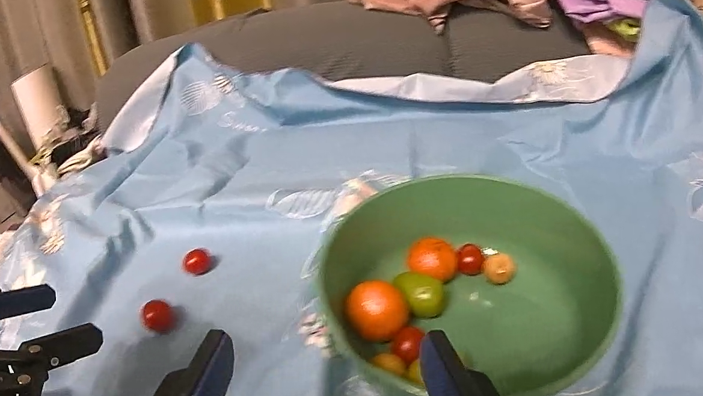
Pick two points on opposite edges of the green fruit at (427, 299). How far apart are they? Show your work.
True size ≈ 4.0 cm
Edges: (411, 271), (437, 316)
Size in pixels = √((437 − 411)² + (316 − 271)²) = 52 px
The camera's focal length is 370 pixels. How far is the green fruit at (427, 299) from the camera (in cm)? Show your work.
Depth = focal length × true size ÷ size in pixels = 370 × 4.0 ÷ 52 = 28.5 cm
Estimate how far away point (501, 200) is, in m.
0.281
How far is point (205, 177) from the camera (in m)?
0.453
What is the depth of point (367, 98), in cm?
58.0
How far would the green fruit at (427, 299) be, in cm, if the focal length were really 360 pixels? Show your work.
Depth = focal length × true size ÷ size in pixels = 360 × 4.0 ÷ 52 = 27.7 cm
